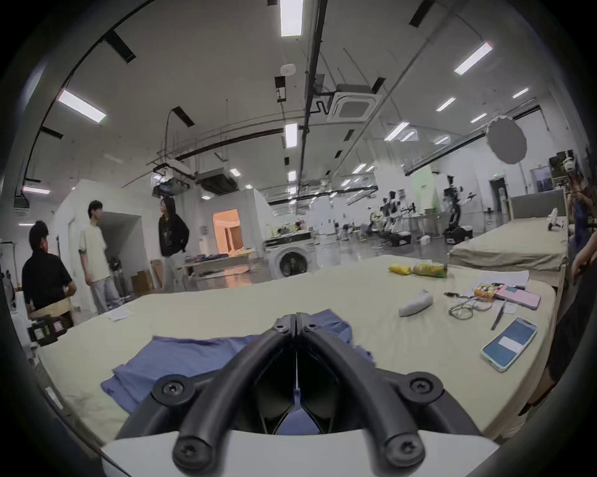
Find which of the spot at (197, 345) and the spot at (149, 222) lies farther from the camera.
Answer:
spot at (149, 222)
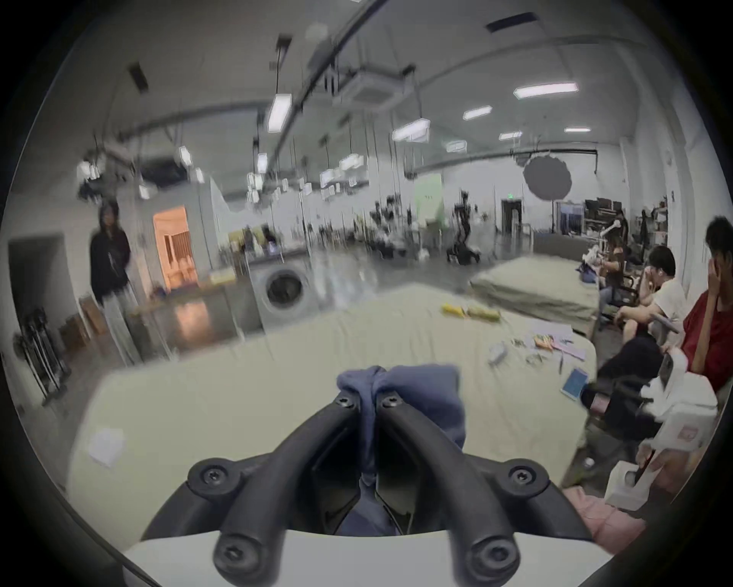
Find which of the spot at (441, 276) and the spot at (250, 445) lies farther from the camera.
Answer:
spot at (441, 276)
